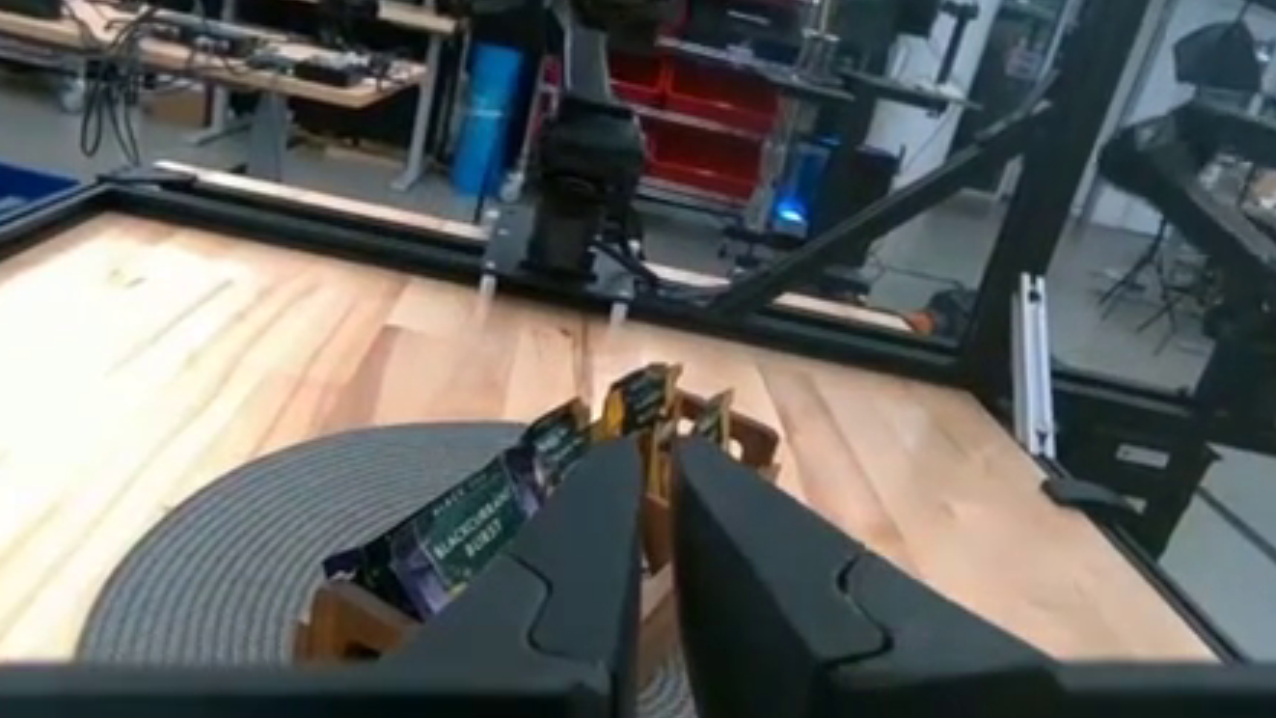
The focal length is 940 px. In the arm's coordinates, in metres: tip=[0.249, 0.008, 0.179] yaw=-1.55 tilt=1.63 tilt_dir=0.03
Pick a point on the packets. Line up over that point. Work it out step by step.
Packets: at (478, 528)
Where the gripper would land: below the image
Error right in the image ≈ -0.018 m
Error up in the image ≈ 0.160 m
Image right, in the arm's axes = (cos(yaw), sin(yaw)) = (cos(-1.55), sin(-1.55)) = (0.021, -1.000)
Image up, in the arm's axes = (-sin(yaw), cos(yaw)) = (1.000, 0.021)
Move = error right * image right + error up * image up = -0.018 * (0.021, -1.000) + 0.160 * (1.000, 0.021) = (0.160, 0.021) m
Goal = tip + move = (0.249, 0.008) + (0.160, 0.021) = (0.409, 0.029) m
Distance to move = sqrt(0.160^2 + 0.021^2) = 0.161 m
Lined up before moving (within 0.02 m)? 0.161 >= 0.02, so no
